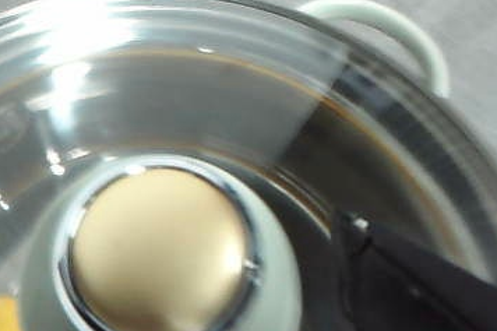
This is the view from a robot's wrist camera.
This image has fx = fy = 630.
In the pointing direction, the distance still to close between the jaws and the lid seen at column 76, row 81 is 11.9 cm.
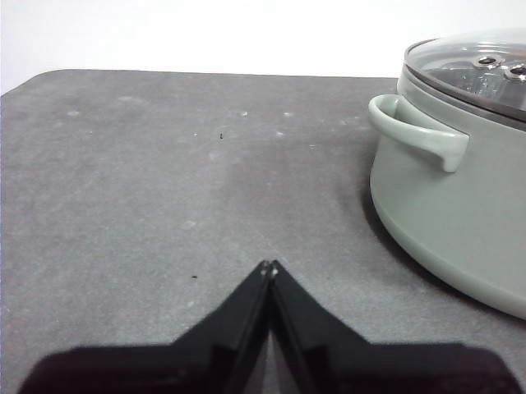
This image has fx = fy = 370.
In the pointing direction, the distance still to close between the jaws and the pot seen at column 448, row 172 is 10.3 cm.
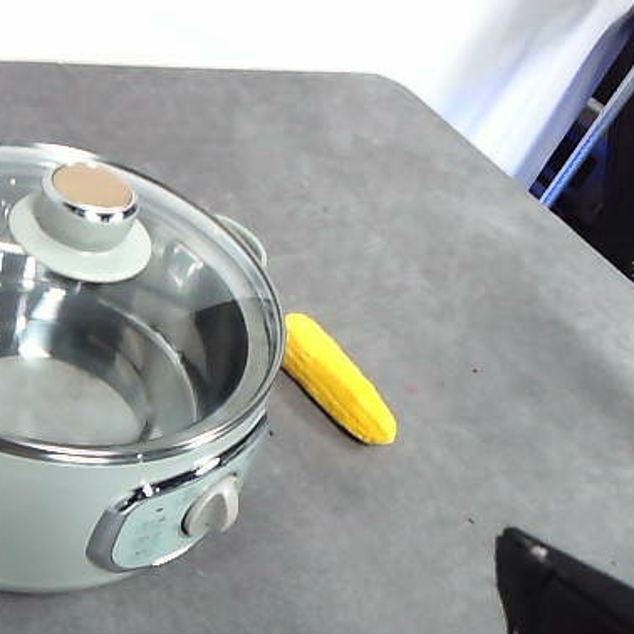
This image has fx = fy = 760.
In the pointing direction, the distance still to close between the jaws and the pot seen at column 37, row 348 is 38.0 cm.
